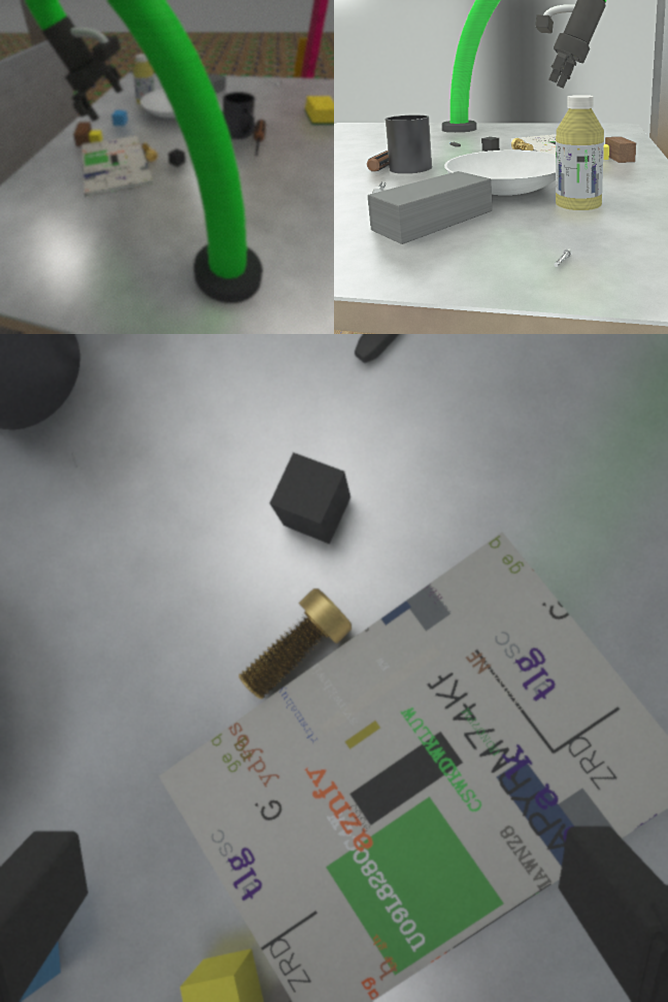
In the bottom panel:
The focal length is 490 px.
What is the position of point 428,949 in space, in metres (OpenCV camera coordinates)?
(0.038, 0.114, 0.199)

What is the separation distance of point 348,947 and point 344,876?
0.028 m

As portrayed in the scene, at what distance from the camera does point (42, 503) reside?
0.258 m

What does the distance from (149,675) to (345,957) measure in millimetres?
154

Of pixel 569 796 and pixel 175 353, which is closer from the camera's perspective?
pixel 569 796

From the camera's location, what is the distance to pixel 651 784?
0.193 m

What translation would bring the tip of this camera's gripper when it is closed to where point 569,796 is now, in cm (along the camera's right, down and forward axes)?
(9.6, 1.4, 10.3)

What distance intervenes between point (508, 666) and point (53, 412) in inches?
10.49

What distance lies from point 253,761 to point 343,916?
75mm

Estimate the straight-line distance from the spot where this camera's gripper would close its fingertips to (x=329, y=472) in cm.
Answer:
16.7

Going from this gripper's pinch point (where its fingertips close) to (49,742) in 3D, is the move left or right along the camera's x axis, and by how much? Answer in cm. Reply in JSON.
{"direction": "left", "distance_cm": 13.9}

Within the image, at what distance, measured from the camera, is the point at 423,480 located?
0.229m

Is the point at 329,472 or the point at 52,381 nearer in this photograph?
the point at 329,472

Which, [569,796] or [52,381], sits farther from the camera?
[52,381]

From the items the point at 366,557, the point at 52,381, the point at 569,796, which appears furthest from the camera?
the point at 52,381

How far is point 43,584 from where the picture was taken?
253 millimetres

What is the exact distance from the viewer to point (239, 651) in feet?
0.767

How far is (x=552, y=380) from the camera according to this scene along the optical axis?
0.740 feet

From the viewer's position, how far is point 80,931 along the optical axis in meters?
0.231

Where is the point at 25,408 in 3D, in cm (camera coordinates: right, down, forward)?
(-15.8, -13.3, 25.2)

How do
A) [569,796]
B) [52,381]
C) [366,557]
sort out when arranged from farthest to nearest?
[52,381] → [366,557] → [569,796]

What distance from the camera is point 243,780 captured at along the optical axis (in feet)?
0.711

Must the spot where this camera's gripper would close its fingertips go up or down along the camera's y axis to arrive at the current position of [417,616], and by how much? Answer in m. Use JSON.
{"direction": "up", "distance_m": 0.059}

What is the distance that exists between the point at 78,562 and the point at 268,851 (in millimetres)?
172

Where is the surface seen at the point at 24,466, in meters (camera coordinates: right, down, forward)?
(-0.165, -0.107, 0.262)

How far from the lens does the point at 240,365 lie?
0.249 meters

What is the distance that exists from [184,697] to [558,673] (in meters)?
0.168
